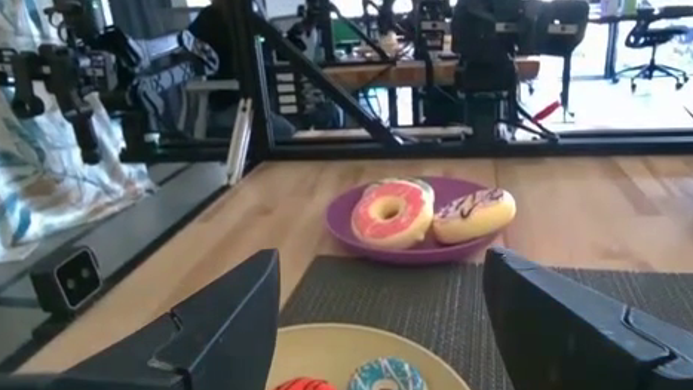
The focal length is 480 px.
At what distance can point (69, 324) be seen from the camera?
417mm

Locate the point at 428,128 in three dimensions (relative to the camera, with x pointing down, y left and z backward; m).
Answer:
(-0.116, -0.142, -0.846)

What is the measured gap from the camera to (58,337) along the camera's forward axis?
40.2 centimetres

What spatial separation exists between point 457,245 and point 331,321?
0.143 metres

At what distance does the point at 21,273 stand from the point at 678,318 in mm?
2726

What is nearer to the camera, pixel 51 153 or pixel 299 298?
pixel 299 298

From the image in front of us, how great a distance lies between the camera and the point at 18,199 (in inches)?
103.09

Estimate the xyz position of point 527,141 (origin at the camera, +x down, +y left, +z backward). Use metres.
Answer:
(-0.079, -0.269, -0.720)

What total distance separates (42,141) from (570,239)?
2.906 metres

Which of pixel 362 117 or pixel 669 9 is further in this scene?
pixel 669 9

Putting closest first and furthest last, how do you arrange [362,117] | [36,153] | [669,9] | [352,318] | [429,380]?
1. [429,380]
2. [352,318]
3. [362,117]
4. [36,153]
5. [669,9]

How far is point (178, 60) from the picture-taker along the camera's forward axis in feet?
2.987

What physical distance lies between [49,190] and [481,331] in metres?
2.995

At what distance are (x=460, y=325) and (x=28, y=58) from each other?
772 millimetres

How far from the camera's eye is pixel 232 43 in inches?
29.61

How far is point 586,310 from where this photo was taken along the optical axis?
2.90 inches

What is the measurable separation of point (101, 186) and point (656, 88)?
3.931m

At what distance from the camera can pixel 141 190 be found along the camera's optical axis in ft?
10.715

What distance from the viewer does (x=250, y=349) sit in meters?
0.083

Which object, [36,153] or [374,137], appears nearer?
[374,137]

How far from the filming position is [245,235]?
21.84 inches

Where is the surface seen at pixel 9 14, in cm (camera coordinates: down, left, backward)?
(-86.2, 160.3, -227.8)

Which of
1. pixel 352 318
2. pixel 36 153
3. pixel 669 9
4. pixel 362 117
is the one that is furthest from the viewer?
pixel 669 9
